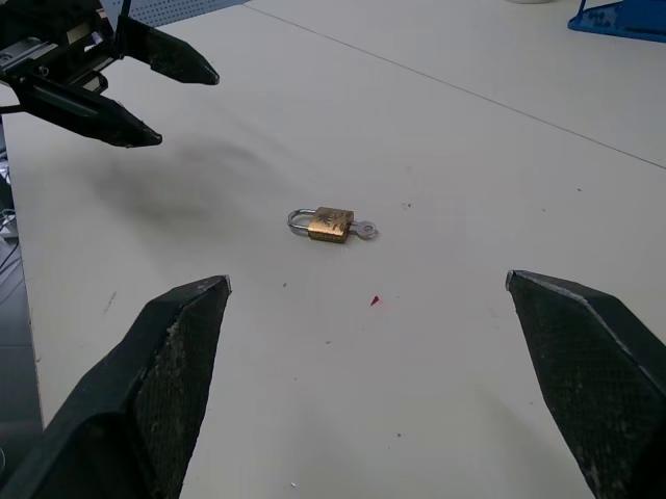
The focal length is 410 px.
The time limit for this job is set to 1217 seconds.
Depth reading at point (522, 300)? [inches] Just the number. 3.7
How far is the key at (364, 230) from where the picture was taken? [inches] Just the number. 9.9
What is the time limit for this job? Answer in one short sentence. The time limit is 1217 seconds.
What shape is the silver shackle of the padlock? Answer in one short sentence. The shackle is a U-shaped loop.
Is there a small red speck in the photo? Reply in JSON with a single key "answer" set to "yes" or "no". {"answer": "yes"}
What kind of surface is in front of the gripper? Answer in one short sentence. It is a flat, white tabletop with a few small specks and marks on it.
